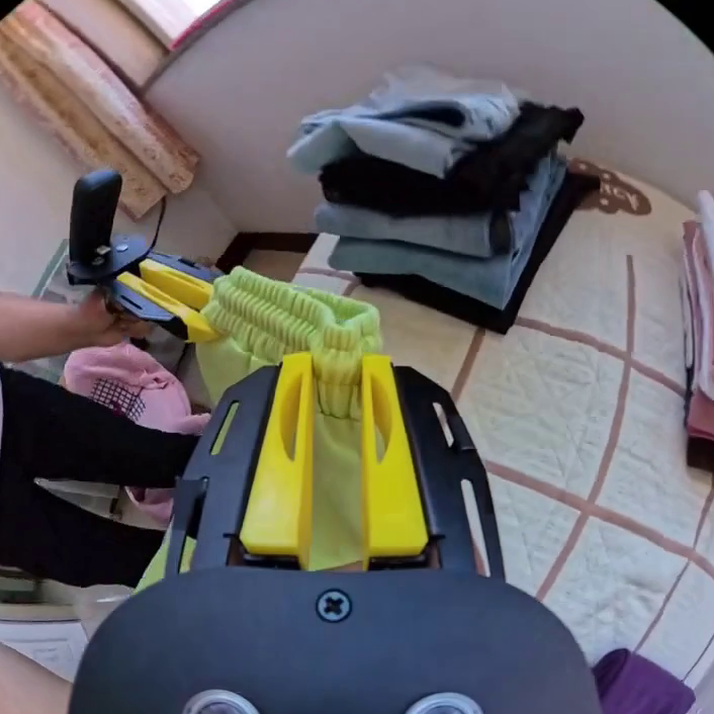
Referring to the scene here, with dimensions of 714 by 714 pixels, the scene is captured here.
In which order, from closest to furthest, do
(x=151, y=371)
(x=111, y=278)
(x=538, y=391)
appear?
(x=111, y=278)
(x=538, y=391)
(x=151, y=371)

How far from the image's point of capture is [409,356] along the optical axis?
0.295 meters

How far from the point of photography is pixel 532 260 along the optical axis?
28.0cm

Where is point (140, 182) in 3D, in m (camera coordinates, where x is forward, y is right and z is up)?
(0.738, -0.757, 0.662)

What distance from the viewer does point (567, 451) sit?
0.208 meters

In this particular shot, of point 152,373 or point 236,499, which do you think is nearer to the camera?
point 236,499

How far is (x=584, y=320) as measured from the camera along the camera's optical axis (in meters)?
0.246

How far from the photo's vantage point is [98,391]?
632 mm

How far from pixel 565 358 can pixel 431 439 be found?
0.245 meters

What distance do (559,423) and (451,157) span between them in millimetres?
238

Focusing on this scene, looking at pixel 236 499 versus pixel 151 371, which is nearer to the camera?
pixel 236 499

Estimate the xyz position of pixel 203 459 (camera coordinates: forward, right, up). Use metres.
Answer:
(0.072, -0.045, -0.029)

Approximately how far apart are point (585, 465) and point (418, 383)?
0.737 ft

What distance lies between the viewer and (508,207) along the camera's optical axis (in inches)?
7.39

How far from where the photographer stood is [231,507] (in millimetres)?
61

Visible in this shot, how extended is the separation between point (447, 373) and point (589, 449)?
0.158m

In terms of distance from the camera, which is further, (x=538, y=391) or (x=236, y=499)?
(x=538, y=391)

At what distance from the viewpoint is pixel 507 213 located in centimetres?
19.5

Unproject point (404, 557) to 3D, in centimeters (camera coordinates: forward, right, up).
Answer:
(5.7, 1.2, -4.8)

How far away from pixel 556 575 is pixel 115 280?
1.509 ft

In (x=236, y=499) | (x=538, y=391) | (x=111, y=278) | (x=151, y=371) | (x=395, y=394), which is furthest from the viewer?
(x=151, y=371)

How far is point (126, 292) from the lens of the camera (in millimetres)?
179
